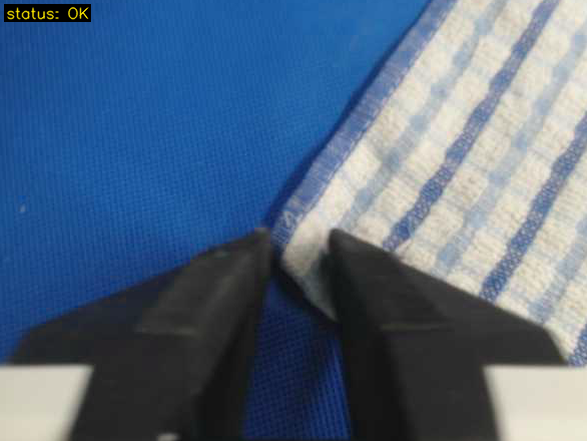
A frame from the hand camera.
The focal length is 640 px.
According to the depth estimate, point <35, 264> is 6 in from the camera.
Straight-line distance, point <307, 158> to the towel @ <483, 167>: 2 in.
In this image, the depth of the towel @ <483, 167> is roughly 7 in.
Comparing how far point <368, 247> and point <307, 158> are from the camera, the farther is point <307, 158>.
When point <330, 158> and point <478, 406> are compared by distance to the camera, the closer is point <478, 406>.
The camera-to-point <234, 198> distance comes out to 7 in.
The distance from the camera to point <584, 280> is 7 in.
